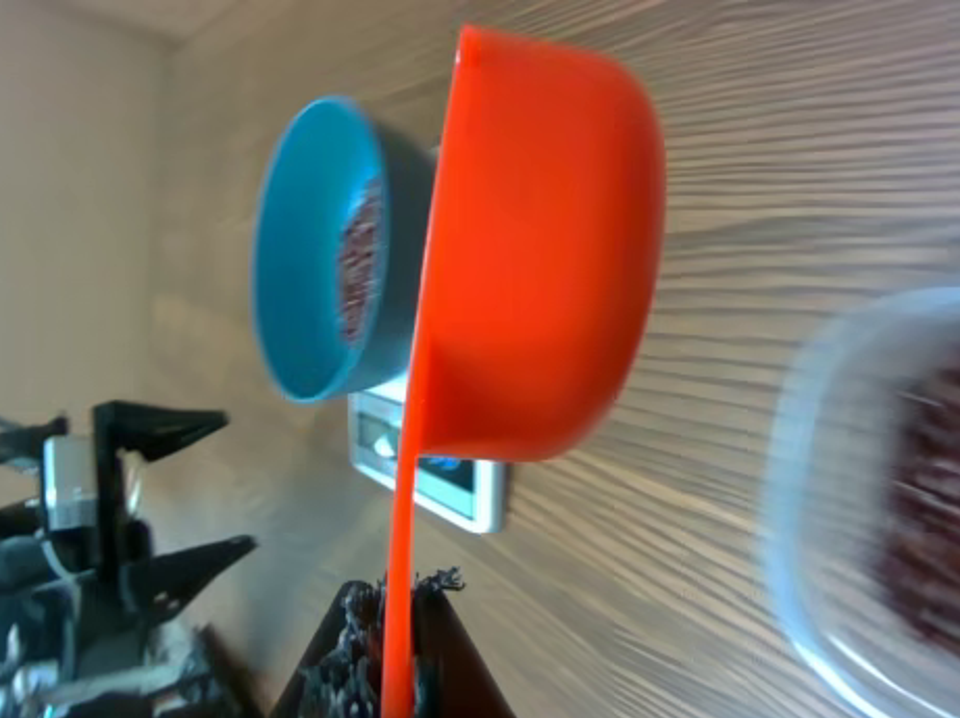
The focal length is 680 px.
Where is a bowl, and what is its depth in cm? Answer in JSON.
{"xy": [315, 250], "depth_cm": 45.2}
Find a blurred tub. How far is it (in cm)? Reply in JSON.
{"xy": [936, 500], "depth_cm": 18.6}
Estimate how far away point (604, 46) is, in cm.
33.8
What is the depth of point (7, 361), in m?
0.96
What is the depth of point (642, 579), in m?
0.31
